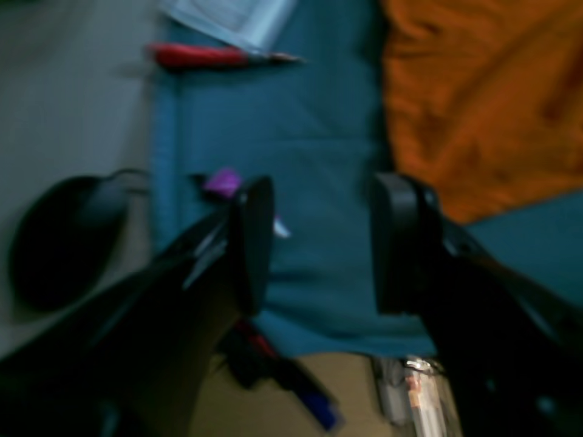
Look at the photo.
Measured end to end, the black computer mouse is approximately 112 millimetres.
Going straight from the plastic packet at [235, 19] to the small purple tube at [223, 182] covers 167 millimetres.
To grasp the black computer mouse, the gripper must open about 74 millimetres.
Relative to the camera, the plastic packet sits at a depth of 316 millimetres.
Measured from the camera, the red-handled screwdriver is 300 millimetres away.
The z-distance from the camera to the small purple tube is 279 millimetres.
